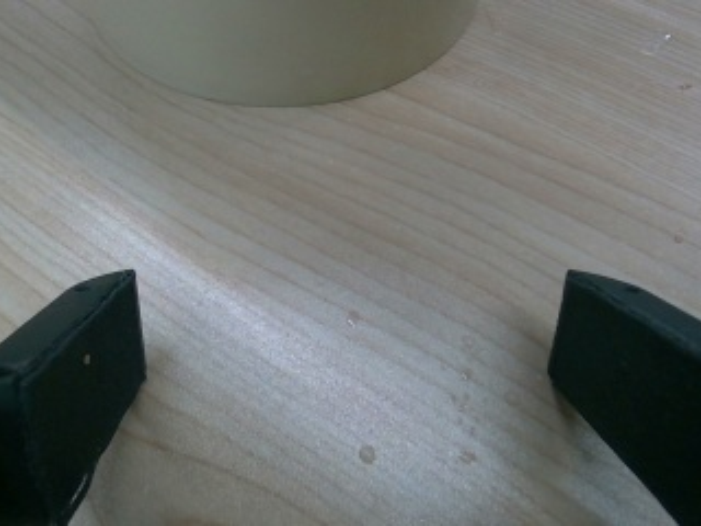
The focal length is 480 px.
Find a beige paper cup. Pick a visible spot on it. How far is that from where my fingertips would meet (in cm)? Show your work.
Where the fingertips would meet: at (343, 290), depth ≈ 11.2 cm
Beige paper cup: at (244, 51), depth ≈ 12.0 cm
Forward = object depth - fingertip depth = 12.0 - 11.2 = 0.8 cm
Right of the fingertips ≈ -2.4 cm
Down from the fingertips ≈ -6.0 cm
Straight-line distance = √(forward² + right² + down²) = √(0.8² + (-2.4)² + (-6.0)²) = 6.5 cm
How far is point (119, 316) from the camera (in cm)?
7.7
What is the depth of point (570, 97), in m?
0.137
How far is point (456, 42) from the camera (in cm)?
14.8
